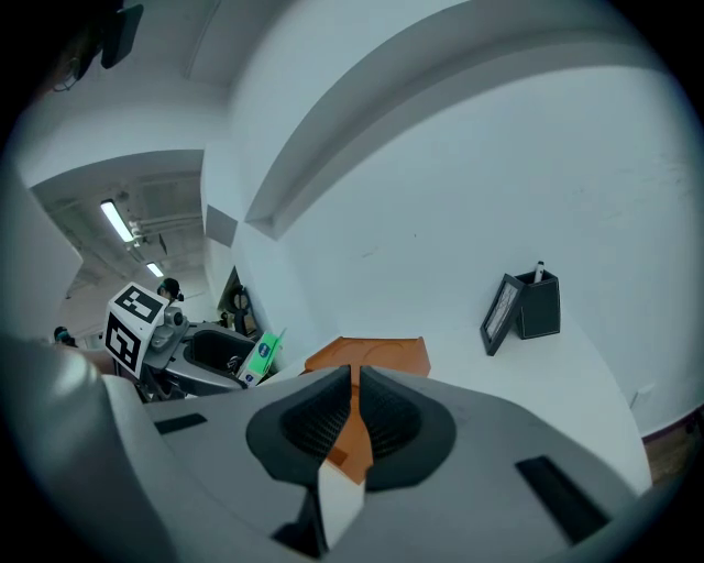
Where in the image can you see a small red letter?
I can't tell, because I don't see any small red letter.
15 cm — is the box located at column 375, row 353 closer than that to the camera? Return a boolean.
false
